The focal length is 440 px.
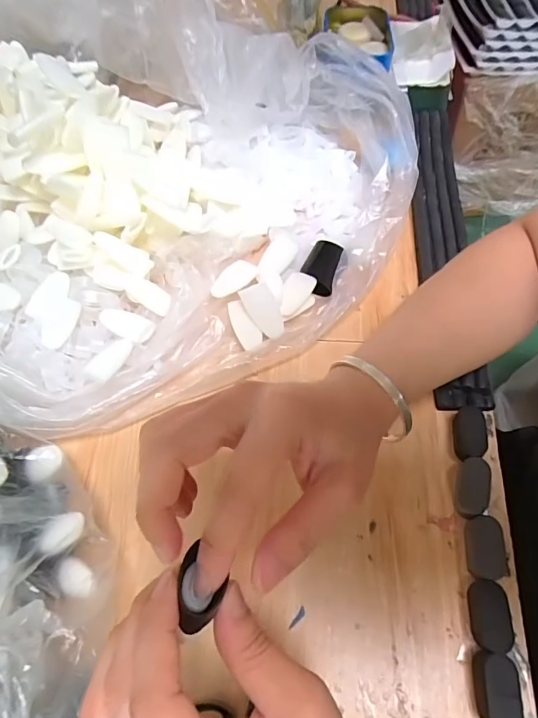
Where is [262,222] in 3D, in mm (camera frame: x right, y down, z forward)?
(-6, -121, 400)

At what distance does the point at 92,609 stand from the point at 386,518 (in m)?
0.188

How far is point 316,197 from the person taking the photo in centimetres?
42.7

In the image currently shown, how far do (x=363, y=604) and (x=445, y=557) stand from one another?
6.2cm

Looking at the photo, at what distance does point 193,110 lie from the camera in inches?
19.00

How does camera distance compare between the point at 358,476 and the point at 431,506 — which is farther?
the point at 431,506

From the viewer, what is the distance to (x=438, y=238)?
1.324 ft

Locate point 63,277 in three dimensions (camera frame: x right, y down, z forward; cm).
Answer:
(-16.6, -6.5, 36.4)

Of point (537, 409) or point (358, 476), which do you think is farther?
point (537, 409)

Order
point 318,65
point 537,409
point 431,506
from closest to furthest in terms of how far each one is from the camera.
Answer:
point 431,506
point 318,65
point 537,409

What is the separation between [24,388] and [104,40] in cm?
37.1

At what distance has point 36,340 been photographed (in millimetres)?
348

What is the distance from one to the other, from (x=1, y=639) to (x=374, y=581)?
205 mm

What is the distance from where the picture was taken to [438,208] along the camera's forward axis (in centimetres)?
42.2

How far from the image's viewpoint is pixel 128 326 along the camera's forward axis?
353mm

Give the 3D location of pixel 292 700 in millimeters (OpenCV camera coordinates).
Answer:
(9, 128, 163)

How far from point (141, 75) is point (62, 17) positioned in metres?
0.081

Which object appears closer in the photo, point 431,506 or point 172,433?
point 172,433

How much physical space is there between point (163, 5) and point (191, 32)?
0.033 meters

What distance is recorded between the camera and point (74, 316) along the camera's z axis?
13.92 inches

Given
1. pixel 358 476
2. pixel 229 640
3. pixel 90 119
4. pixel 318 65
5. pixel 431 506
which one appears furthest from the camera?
pixel 318 65

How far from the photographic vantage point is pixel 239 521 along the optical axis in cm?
16.9

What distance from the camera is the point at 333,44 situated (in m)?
0.391
